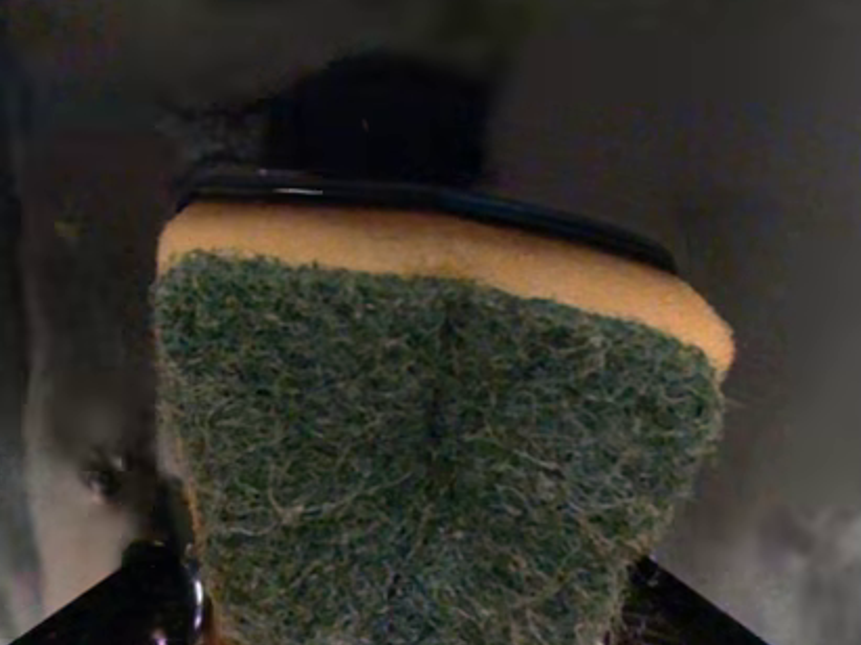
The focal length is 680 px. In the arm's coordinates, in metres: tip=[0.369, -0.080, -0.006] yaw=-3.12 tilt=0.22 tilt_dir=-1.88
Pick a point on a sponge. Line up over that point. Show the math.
Sponge: pixel (432, 516)
Going straight down, the gripper lands at: (388, 586)
Error right in the image ≈ 0.004 m
Error up in the image ≈ 0.018 m
Image right, in the arm's axes = (cos(yaw), sin(yaw)) = (cos(-3.12), sin(-3.12)) = (-1.000, -0.022)
Image up, in the arm's axes = (-sin(yaw), cos(yaw)) = (0.022, -1.000)
Move = error right * image right + error up * image up = 0.004 * (-1.000, -0.022) + 0.018 * (0.022, -1.000) = (-0.004, -0.018) m
Target = tip + move = (0.369, -0.080) + (-0.004, -0.018) = (0.365, -0.098) m
Length of the move = sqrt((-0.004)^2 + (-0.018)^2) = 0.018 m
Lined up already (within 0.02 m)? 0.018 < 0.02, so yes
